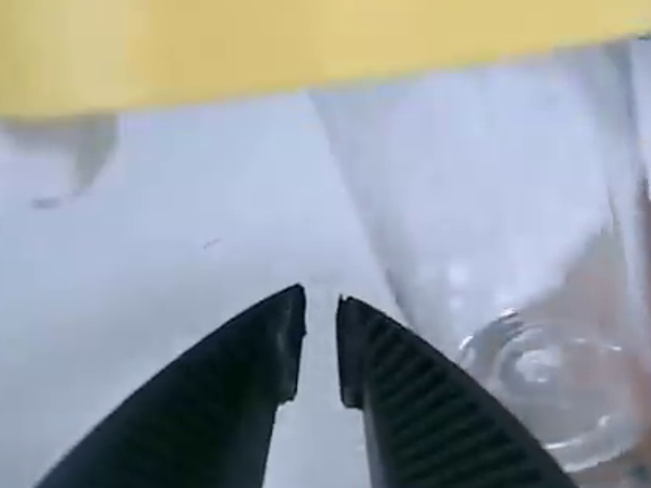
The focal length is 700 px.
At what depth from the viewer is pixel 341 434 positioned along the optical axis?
278 mm

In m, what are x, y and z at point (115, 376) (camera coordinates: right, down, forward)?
(-0.098, 0.062, 0.338)

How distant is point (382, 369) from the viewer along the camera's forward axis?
115 millimetres

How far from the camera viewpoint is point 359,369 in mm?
123

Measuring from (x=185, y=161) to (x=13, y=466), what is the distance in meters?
0.278

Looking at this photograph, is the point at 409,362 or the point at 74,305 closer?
the point at 409,362

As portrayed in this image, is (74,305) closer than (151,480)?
No

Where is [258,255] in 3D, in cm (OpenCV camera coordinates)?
(-3.8, 0.7, 40.1)

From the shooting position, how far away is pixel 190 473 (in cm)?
9.3

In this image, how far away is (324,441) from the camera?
0.906ft

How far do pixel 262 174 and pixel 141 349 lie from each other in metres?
0.176

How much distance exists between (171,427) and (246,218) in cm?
34.6

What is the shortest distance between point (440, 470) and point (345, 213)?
332mm

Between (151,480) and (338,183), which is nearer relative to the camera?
(151,480)

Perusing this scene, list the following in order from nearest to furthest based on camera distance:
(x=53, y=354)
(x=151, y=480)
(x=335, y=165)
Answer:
(x=151, y=480) → (x=53, y=354) → (x=335, y=165)

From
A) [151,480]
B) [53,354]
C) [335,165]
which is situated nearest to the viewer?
[151,480]

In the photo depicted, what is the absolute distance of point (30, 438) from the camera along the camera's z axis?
31.4 cm

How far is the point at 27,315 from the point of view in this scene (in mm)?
399

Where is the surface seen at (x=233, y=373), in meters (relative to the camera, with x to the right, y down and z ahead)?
(-0.015, 0.021, 0.114)

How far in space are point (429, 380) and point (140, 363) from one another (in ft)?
0.844

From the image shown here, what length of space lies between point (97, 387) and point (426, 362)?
0.255m

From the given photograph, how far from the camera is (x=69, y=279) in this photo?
423 mm

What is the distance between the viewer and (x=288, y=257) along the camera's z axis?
39.3 centimetres
